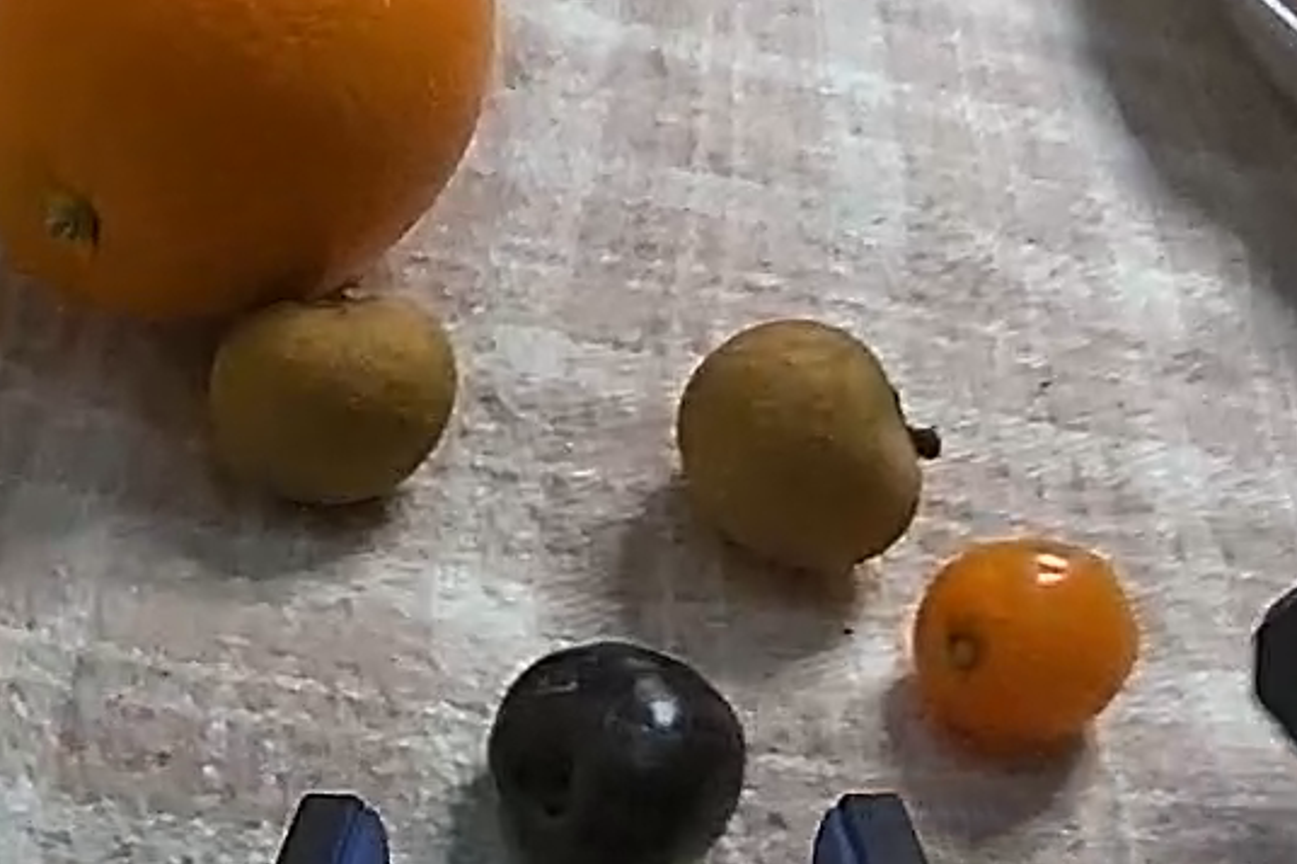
1. Comparing the big orange seen at x=228, y=47 with the small orange seen at x=1027, y=640, which is smaller in real life?
the small orange
2. How should the small orange seen at x=1027, y=640 be displaced, using the camera's left/right, up/down and forward/back directions, so that it sits where the brown fruit seen at x=332, y=398 is?
left by 7.5 centimeters, up by 2.6 centimeters and forward by 0.5 centimeters
3. Is the brown fruit seen at x=332, y=398 too wide for the jaws at an opening of 5.8 centimeters? Answer yes or no.
no
4. From the camera's view, compared with the big orange seen at x=228, y=47, is the small orange seen at x=1027, y=640 right or left?
right
5. I need the brown fruit seen at x=332, y=398 at the dark plum. Do I move it left or right in the picture?
right
